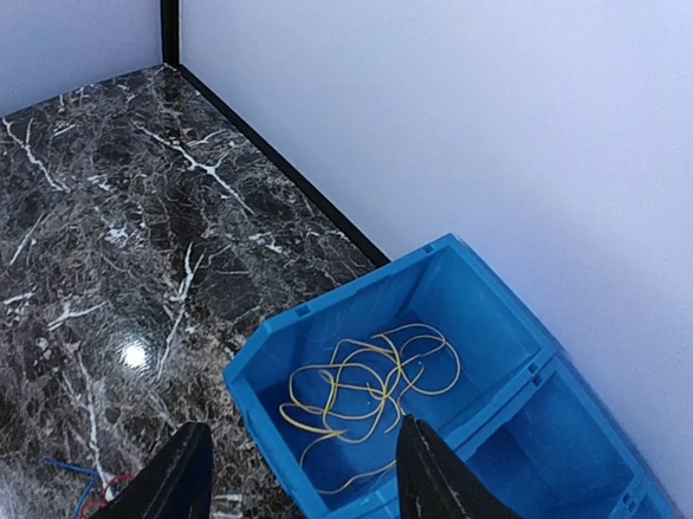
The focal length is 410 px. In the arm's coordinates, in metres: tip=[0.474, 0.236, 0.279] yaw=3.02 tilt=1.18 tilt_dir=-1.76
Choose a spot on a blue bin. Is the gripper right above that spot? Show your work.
Blue bin: at (512, 385)
Spot straight below the gripper: (251, 506)
Gap right in the picture ≈ 0.187 m
Gap up in the picture ≈ 0.071 m
Picture right, in the arm's axes = (cos(yaw), sin(yaw)) = (cos(3.02), sin(3.02)) = (-0.993, 0.121)
Picture up, in the arm's axes = (-sin(yaw), cos(yaw)) = (-0.121, -0.993)
Move = gap right · picture right + gap up · picture up = 0.187 · (-0.993, 0.121) + 0.071 · (-0.121, -0.993) = (-0.194, -0.048) m
New position = tip + move = (0.474, 0.236) + (-0.194, -0.048) = (0.280, 0.188) m
Distance to move = √((-0.194)² + (-0.048)²) = 0.200 m
Lined up (within 0.02 m)? 0.200 ≥ 0.02, so no
